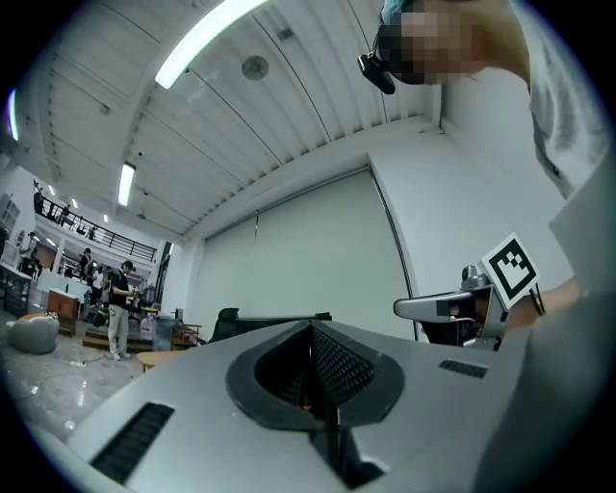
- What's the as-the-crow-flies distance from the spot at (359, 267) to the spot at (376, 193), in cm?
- Looks like 82.7cm.
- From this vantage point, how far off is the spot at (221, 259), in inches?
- Estimated at 92.3in.
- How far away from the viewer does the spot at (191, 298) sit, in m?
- About 2.360m.
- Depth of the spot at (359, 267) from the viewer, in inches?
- Somewhere near 50.3in.
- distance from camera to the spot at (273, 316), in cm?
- Roughly 150.6cm from the viewpoint.
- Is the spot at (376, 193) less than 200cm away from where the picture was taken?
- Yes.
